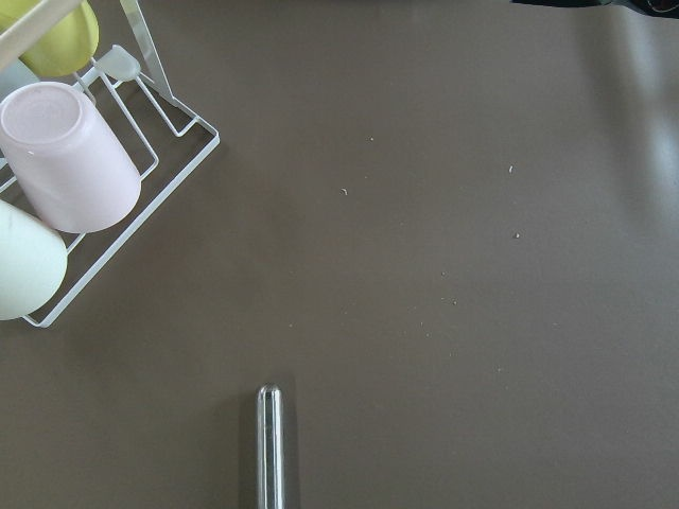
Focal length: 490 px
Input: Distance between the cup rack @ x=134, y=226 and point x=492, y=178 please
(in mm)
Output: roughly 349 mm
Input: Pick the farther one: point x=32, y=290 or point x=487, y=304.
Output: point x=487, y=304
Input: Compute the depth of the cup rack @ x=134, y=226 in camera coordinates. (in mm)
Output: roughly 433 mm
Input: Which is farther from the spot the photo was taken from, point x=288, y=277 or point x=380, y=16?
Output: point x=380, y=16
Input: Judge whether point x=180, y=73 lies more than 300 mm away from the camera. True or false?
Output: true
